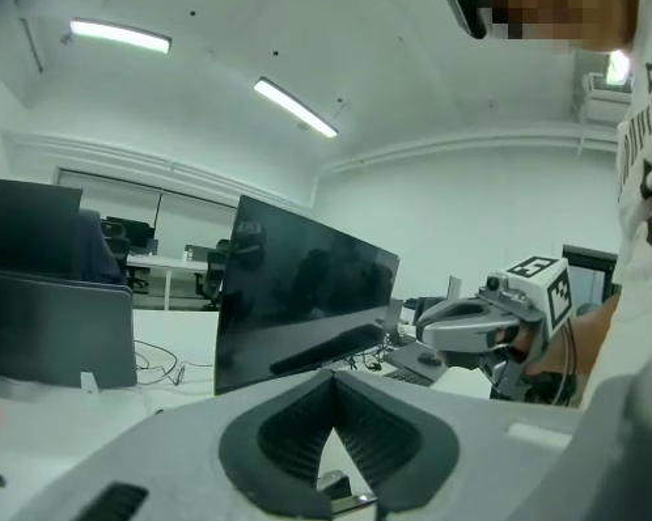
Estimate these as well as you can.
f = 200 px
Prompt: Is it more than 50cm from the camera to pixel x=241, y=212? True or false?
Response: false

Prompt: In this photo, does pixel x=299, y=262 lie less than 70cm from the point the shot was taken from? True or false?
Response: true

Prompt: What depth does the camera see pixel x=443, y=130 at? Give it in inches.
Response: 95.3in

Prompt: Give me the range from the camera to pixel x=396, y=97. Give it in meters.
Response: 2.172m

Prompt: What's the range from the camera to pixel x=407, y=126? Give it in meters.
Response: 2.600m

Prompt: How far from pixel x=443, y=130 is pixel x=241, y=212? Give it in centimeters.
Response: 339.8cm

